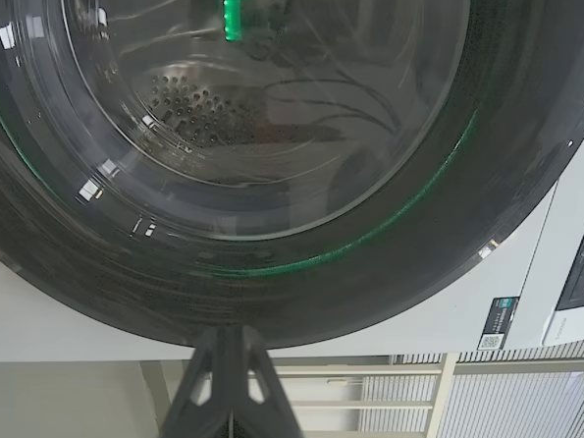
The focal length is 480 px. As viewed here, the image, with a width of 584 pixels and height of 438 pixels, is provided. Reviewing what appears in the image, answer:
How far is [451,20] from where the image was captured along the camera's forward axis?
356 mm

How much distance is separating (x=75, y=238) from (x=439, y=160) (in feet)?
0.982

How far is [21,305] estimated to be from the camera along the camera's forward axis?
410mm

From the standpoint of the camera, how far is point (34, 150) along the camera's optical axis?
0.368 metres

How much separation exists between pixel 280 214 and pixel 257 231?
2.5 cm

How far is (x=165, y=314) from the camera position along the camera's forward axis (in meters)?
0.408

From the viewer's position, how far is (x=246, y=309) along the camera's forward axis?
1.383 ft

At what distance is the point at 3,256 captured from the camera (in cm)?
36.7

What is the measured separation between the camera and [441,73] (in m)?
0.369

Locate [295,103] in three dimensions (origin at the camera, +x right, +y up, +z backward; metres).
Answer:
(0.002, 0.092, -0.406)

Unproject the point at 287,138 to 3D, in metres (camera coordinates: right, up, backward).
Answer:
(-0.005, 0.066, -0.417)

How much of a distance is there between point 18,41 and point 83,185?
0.116m

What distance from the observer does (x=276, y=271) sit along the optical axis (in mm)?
425

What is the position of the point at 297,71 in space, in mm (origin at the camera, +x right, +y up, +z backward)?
(3, 114, -396)

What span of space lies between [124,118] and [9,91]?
89 mm

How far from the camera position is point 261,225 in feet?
1.420

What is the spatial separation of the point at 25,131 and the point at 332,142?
24.7 centimetres

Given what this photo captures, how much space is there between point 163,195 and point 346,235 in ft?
0.544
